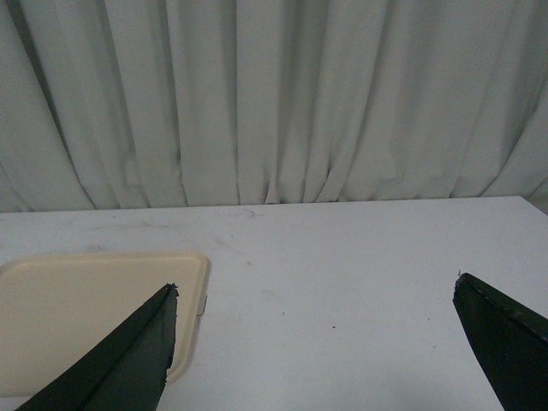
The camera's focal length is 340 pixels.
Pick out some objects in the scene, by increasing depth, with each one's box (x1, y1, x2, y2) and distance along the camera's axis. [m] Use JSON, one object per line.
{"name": "beige plastic tray", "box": [0, 252, 207, 396], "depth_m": 0.441}
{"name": "gray curtain", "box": [0, 0, 548, 211], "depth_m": 0.526}

